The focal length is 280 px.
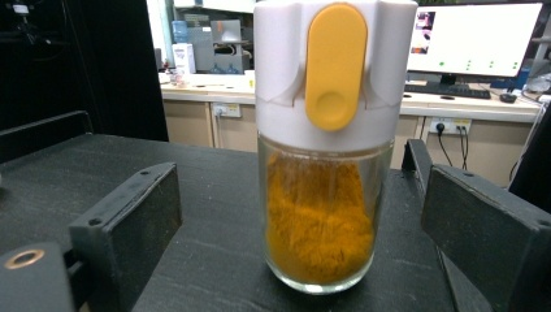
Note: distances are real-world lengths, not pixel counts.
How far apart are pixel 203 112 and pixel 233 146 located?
0.806 feet

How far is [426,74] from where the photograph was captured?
1.899 metres

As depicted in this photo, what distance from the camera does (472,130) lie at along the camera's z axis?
1.419 meters

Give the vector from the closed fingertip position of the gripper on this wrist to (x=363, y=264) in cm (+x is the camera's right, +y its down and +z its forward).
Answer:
(3.3, 4.6, 2.3)

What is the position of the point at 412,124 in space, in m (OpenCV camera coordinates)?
(0.708, -0.164, 1.455)

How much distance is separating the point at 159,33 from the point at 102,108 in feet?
11.563

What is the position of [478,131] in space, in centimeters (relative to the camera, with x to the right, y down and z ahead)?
(102.3, -12.0, 141.1)

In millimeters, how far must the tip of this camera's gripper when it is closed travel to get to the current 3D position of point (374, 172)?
34

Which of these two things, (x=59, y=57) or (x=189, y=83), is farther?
(x=189, y=83)

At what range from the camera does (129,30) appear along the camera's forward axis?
1.277 meters

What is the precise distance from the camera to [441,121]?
142.4 centimetres

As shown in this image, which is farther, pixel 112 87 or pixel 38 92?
pixel 112 87

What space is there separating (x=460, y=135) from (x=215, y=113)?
1.282 metres

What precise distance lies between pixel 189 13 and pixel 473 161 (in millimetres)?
4507

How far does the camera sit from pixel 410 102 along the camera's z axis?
1446mm

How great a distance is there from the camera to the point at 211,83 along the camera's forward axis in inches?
66.04

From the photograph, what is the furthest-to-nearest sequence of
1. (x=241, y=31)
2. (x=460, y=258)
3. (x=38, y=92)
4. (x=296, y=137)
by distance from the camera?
1. (x=241, y=31)
2. (x=38, y=92)
3. (x=296, y=137)
4. (x=460, y=258)

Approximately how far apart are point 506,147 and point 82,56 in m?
2.020

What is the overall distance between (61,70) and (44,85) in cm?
9.7

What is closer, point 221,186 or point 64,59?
point 221,186

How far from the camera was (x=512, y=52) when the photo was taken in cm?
156.8

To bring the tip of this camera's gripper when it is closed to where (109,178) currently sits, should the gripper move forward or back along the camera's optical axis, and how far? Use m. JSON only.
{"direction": "forward", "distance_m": 0.134}

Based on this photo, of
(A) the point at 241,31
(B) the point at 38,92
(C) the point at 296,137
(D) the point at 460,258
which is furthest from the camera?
(A) the point at 241,31

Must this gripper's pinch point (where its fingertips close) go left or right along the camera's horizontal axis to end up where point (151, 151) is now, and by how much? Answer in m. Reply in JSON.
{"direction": "left", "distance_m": 0.139}

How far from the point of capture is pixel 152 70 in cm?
138.7

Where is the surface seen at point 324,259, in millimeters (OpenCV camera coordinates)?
(22, 46, 126)

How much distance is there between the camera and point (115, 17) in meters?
1.235
